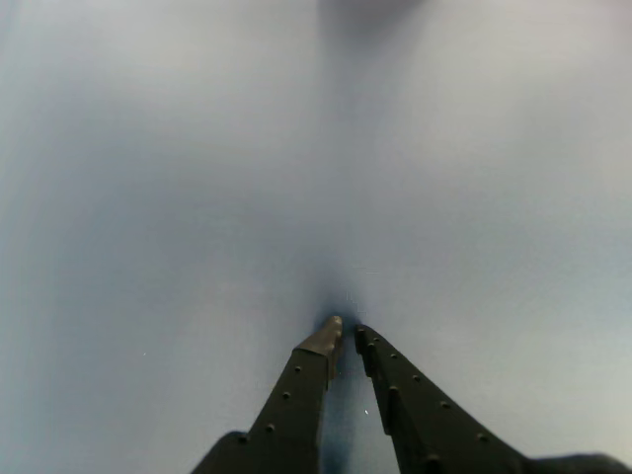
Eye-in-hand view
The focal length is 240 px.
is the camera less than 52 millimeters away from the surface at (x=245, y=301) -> no
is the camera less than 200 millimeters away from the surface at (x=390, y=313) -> yes
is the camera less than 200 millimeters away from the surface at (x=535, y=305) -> yes
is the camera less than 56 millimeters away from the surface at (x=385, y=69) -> no
